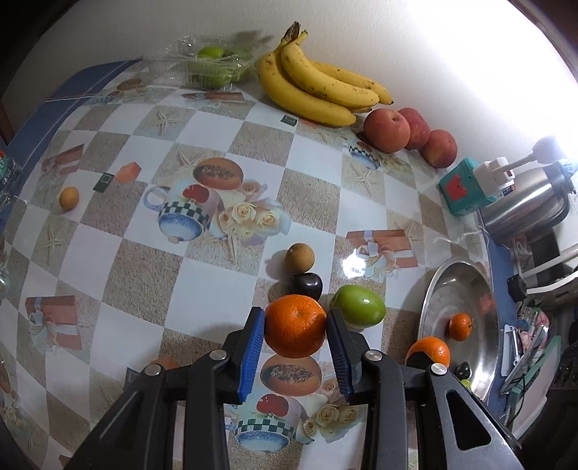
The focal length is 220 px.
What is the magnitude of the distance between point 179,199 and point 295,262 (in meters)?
0.126

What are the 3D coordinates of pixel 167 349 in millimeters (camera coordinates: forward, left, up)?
(146, 101, -76)

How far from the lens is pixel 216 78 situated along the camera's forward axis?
23.5 centimetres

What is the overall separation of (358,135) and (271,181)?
7.32 inches

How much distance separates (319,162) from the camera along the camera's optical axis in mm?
249

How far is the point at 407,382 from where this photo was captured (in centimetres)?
6.3

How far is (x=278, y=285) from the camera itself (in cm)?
19.2

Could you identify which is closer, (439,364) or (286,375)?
(439,364)

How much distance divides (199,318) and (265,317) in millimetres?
74

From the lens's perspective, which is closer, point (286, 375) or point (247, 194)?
point (286, 375)

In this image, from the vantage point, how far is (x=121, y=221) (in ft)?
0.541

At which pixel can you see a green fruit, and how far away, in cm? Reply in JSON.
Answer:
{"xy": [359, 307], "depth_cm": 17.3}

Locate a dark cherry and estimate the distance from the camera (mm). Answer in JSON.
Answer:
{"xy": [305, 285], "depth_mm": 175}

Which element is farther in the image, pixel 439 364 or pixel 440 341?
pixel 440 341

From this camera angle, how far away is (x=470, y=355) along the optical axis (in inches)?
9.27

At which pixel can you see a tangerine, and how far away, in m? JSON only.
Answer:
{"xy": [295, 326], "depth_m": 0.114}

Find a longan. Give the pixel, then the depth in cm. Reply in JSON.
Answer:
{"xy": [299, 257], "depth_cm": 18.2}

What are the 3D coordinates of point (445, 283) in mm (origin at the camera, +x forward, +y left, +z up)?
(250, -208, -39)

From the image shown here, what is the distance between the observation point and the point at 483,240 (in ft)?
1.106

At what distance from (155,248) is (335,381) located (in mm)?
201

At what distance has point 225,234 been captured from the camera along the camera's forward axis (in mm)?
193
